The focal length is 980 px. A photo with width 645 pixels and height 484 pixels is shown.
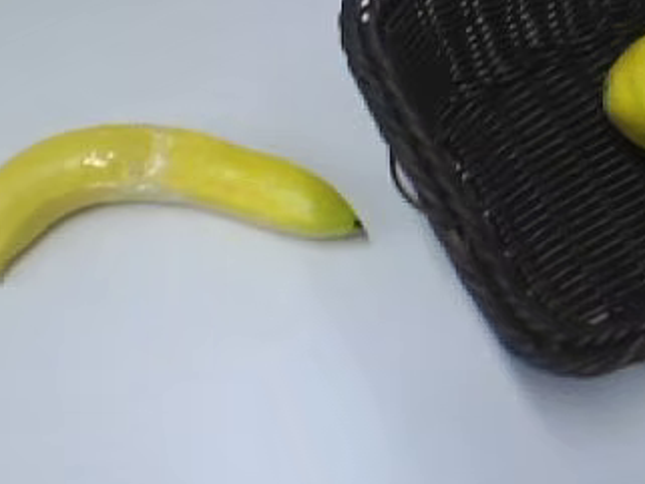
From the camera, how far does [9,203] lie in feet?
1.605

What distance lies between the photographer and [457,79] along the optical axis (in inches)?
18.87

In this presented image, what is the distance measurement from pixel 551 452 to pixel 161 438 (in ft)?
0.596

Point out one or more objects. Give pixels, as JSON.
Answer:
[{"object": "basket", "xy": [439, 115]}]

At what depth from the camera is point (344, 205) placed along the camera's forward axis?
469mm

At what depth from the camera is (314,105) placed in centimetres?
51.4

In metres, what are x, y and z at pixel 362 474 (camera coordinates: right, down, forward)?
(0.018, 0.107, 0.446)

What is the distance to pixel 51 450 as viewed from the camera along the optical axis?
472 mm

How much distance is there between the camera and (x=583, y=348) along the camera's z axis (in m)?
0.356

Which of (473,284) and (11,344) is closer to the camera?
(473,284)

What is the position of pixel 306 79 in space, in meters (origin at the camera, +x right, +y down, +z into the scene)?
(-0.008, -0.084, 0.519)

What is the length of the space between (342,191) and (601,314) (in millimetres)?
141

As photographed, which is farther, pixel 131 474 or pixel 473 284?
pixel 131 474

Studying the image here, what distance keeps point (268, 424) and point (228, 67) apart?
19.1 cm

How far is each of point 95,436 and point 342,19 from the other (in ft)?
0.736

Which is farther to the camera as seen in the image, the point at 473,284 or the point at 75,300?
the point at 75,300

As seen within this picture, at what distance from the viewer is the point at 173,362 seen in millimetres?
478

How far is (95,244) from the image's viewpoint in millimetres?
505
